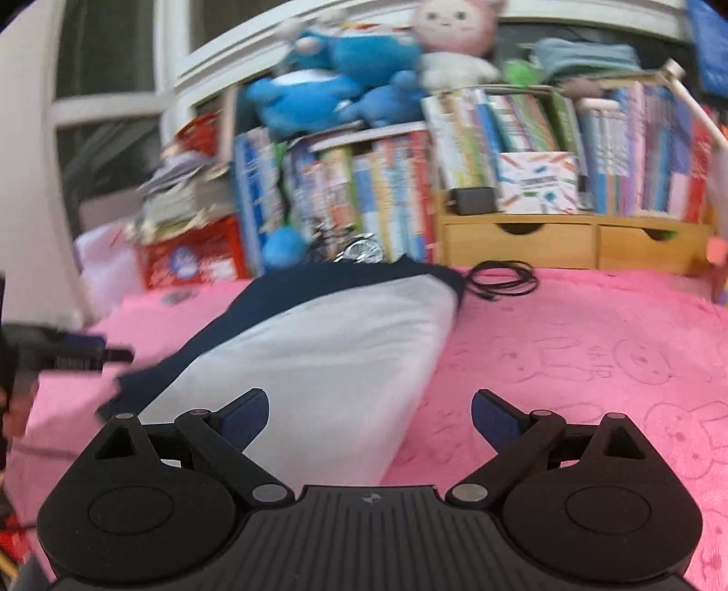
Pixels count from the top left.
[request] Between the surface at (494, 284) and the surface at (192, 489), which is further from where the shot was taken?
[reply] The surface at (494, 284)
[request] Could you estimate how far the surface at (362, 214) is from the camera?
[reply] 58.0 cm
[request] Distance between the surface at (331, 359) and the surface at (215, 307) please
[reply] 38.7 cm
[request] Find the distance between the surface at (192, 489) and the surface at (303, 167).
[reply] 58.8 cm
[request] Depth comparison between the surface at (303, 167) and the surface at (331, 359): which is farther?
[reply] The surface at (303, 167)
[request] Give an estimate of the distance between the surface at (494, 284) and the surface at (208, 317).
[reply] 42.7 cm
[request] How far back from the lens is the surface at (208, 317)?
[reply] 49.5 cm
